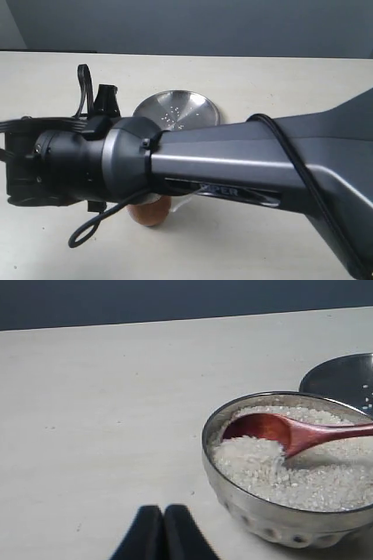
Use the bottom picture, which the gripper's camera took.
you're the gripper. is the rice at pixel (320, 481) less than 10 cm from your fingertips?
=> No
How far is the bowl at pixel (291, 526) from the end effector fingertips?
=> ~19.2 cm
